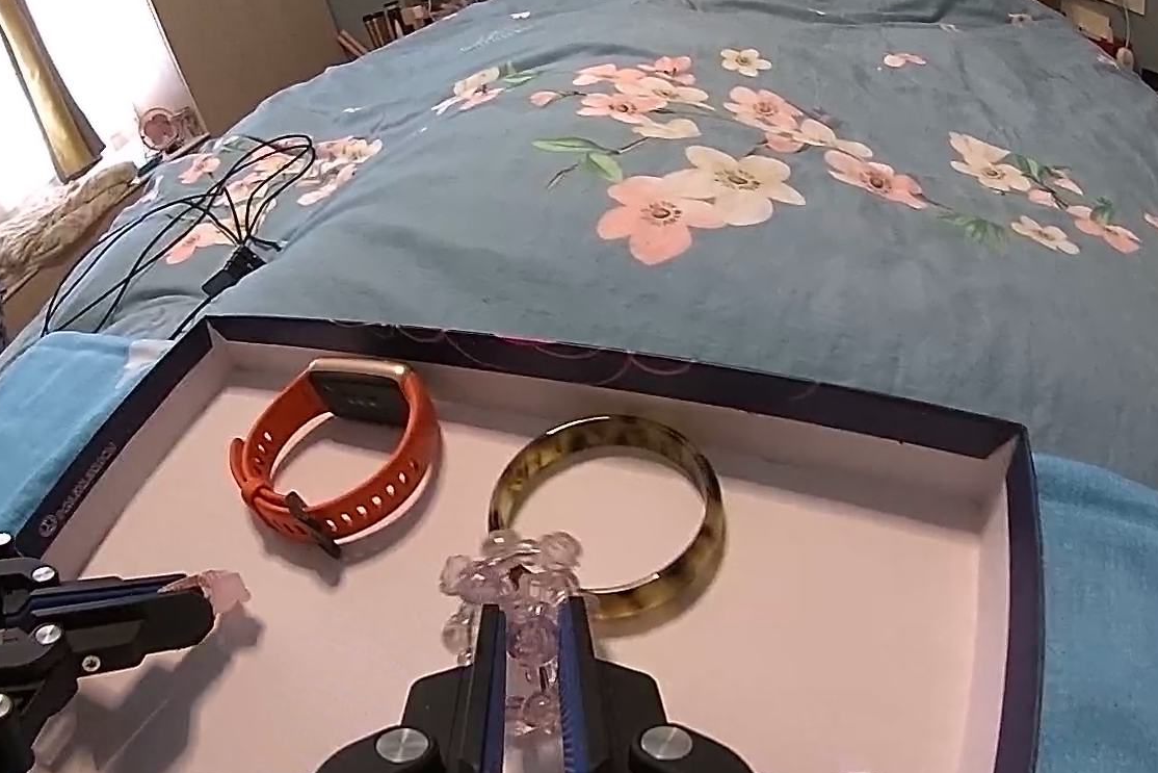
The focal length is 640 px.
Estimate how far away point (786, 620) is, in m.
0.140
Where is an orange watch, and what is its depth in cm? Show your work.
Pixel: (341, 387)
Edge pixels: (266, 524), (416, 375)
Span in pixels = √((416 − 266)² + (524 − 375)²) = 211 px
True span ≈ 6.4 cm
Depth = focal length × true span / span in pixels = 640 × 6.4 / 211 = 19.4 cm
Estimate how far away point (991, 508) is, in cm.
13.3
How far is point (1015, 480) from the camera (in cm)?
12.2
